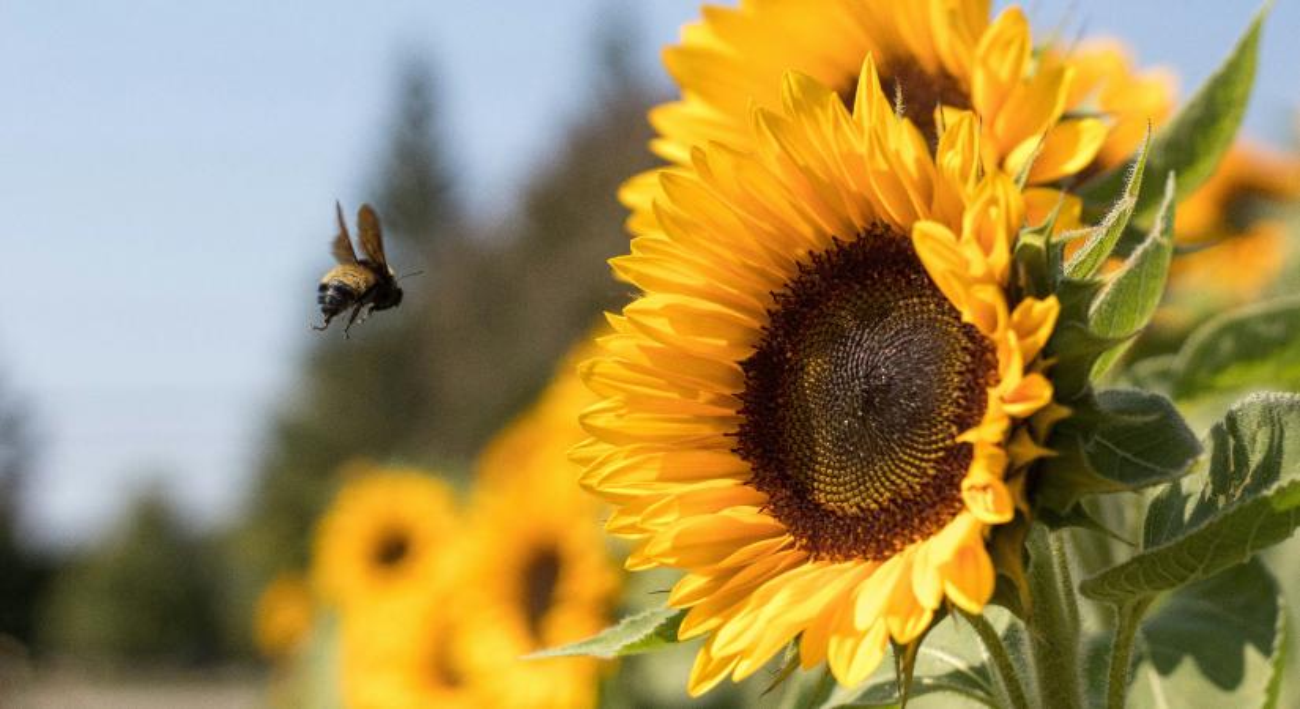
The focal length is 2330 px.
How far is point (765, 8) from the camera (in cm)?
65.6
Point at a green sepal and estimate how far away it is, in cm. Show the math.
Position in the image: (1135, 285)
Edge pixels: (1094, 377), (1173, 175)
Size in pixels = √((1173 − 1094)² + (377 − 175)²) = 217 px
Real size ≈ 4.7 cm
Distance = focal length × real size ÷ size in pixels = 2330 × 4.7 ÷ 217 = 50.5 cm
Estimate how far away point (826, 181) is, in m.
0.547
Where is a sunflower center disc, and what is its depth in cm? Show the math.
Position in the image: (862, 400)
Edge pixels: (850, 558), (875, 227)
Size in pixels = √((875 − 850)² + (558 − 227)²) = 332 px
Real size ≈ 8.0 cm
Distance = focal length × real size ÷ size in pixels = 2330 × 8.0 ÷ 332 = 56.1 cm
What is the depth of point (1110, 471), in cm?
49.4
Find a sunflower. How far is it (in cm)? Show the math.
Position in the image: (820, 382)
Edge pixels: (754, 670), (886, 13)
Size in pixels = √((886 − 754)² + (670 − 13)²) = 670 px
Real size ≈ 15.8 cm
Distance = focal length × real size ÷ size in pixels = 2330 × 15.8 ÷ 670 = 54.9 cm
